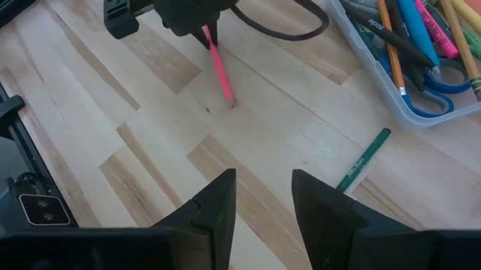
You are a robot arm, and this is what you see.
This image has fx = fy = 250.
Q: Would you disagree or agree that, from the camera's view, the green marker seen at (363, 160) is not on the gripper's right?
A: Disagree
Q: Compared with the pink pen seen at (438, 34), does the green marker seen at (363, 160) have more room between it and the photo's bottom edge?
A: No
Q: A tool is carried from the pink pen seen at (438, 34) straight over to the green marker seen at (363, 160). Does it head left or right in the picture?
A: Left
